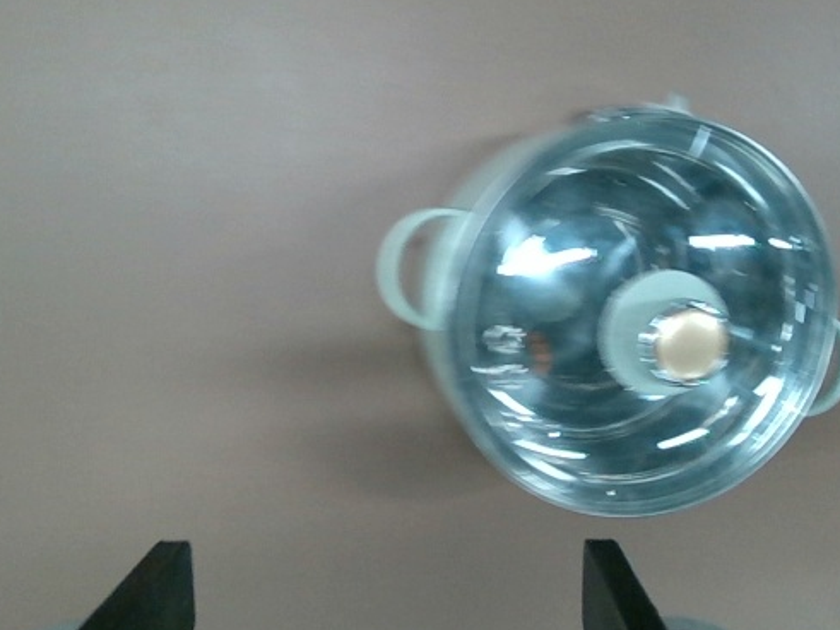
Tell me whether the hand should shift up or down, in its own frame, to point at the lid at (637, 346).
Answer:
up
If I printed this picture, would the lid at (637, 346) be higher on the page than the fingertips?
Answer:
yes
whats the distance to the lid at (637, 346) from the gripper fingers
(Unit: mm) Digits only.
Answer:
218
